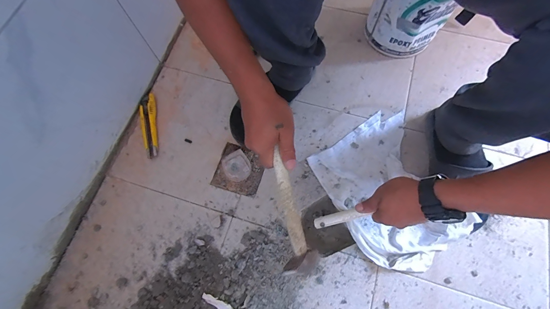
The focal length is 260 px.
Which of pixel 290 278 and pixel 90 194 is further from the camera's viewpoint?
pixel 90 194

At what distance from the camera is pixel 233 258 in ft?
1.660

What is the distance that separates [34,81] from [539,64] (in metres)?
0.621

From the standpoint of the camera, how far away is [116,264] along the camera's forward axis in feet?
1.705

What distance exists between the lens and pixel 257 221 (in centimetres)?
53.1

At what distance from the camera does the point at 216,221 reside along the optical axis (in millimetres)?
532

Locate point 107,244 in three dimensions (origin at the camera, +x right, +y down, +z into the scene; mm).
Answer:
(-345, 185, 533)

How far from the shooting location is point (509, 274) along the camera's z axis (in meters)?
0.485

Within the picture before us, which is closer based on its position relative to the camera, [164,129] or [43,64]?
[43,64]

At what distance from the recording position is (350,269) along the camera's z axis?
1.622ft

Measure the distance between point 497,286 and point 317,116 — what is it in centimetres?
47.5

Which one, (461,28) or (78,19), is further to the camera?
(461,28)

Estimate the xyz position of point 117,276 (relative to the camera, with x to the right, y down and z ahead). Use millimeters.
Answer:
(-312, 242, 513)

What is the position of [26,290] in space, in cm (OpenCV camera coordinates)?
(-46.1, 25.3, 48.0)

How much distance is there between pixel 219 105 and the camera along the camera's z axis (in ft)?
2.025

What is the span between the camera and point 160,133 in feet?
1.957

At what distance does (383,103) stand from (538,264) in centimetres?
42.5

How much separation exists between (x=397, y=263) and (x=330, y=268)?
123mm

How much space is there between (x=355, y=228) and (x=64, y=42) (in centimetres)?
59.6

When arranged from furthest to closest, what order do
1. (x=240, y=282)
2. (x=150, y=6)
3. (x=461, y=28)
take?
(x=461, y=28) > (x=150, y=6) > (x=240, y=282)

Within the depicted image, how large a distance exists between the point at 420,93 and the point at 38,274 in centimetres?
88.9

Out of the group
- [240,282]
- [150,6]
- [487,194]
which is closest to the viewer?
[487,194]

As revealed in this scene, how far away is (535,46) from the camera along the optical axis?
0.814 feet
